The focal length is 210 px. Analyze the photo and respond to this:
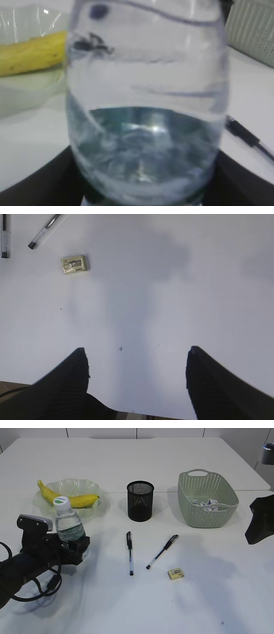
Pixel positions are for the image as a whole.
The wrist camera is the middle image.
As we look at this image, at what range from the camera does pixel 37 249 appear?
311mm

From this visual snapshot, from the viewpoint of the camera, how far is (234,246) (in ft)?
0.920

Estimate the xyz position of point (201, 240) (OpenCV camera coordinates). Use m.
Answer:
(0.086, -0.091, 0.284)

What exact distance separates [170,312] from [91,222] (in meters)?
0.170

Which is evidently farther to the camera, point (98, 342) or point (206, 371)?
point (98, 342)

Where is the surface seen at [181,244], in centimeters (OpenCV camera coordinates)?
(6.0, -8.8, 28.7)

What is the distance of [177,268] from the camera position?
29.1cm

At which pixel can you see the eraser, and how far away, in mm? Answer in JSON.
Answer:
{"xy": [75, 264], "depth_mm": 295}

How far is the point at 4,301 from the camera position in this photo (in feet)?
1.072

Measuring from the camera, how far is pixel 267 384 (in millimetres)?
296

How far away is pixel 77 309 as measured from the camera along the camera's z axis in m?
0.315

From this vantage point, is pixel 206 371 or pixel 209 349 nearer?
pixel 206 371

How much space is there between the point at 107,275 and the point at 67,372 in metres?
0.228

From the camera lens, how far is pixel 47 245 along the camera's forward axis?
0.309m

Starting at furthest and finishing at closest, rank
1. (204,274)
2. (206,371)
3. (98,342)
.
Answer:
1. (98,342)
2. (204,274)
3. (206,371)

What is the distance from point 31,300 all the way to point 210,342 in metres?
0.271

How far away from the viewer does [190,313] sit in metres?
0.296

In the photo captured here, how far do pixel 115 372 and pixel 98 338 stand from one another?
0.058m
